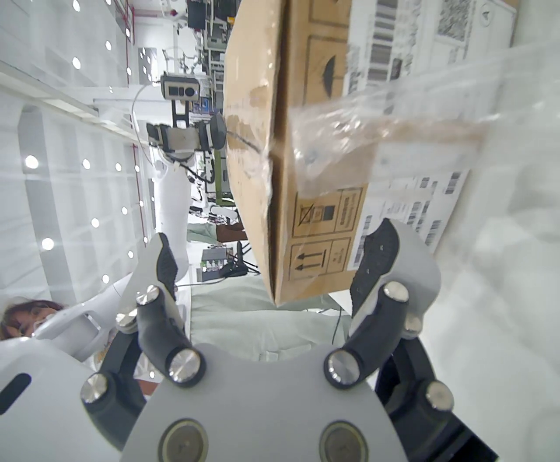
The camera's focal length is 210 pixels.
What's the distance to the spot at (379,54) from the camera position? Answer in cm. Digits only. 9.9
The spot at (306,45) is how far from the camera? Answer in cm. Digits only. 9.2
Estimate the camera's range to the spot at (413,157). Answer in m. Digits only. 0.124
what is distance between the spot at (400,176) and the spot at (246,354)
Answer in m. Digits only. 0.791
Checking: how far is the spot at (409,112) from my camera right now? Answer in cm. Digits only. 11.5
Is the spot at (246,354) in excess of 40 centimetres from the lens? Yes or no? Yes.
